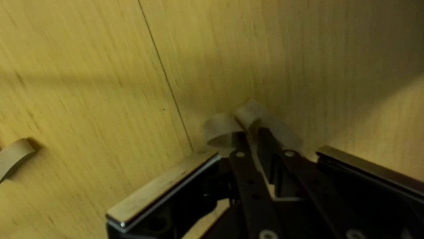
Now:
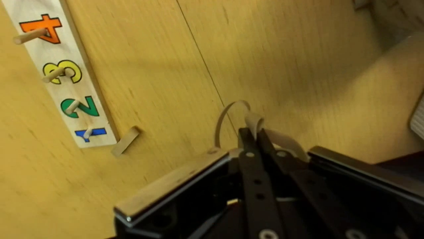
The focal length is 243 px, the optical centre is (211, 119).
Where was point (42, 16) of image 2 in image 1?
out of view
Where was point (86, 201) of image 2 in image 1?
out of view
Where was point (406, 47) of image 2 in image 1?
out of view
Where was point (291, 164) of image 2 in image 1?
on the gripper
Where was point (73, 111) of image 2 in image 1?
out of view
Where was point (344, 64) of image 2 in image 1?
[375, 75]
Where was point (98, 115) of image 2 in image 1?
out of view
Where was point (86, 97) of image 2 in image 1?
out of view
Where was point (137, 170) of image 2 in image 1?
[37, 206]
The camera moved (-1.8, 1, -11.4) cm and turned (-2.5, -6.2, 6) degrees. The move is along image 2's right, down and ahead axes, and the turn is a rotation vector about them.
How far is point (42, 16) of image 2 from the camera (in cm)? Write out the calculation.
Match in image 1: out of view, so can't triangulate
Estimated depth ≈ 24.1 cm
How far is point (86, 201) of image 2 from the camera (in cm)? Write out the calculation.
Match in image 1: out of view, so can't triangulate
Estimated depth ≈ 39.1 cm
